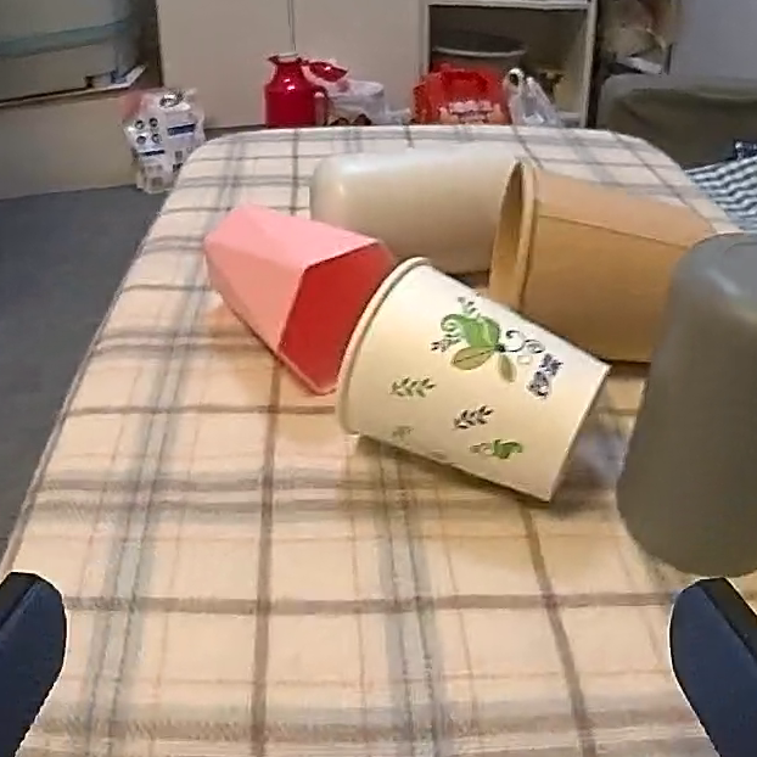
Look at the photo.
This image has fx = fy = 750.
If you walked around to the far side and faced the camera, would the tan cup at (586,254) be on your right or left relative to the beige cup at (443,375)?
left

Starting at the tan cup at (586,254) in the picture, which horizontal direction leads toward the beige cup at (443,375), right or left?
left

